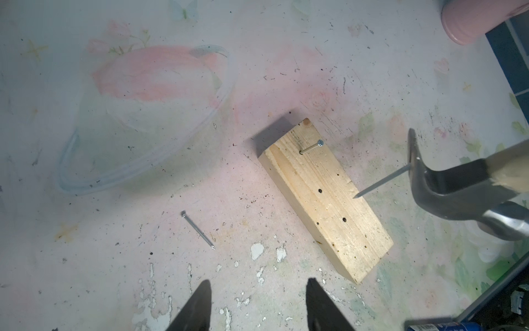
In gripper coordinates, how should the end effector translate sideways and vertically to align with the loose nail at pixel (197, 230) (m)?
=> Shift 0.08 m left and 0.08 m down.
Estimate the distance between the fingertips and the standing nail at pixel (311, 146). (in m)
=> approx 0.18 m
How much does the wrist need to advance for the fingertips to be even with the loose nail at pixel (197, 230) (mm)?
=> Looks like 124 mm.
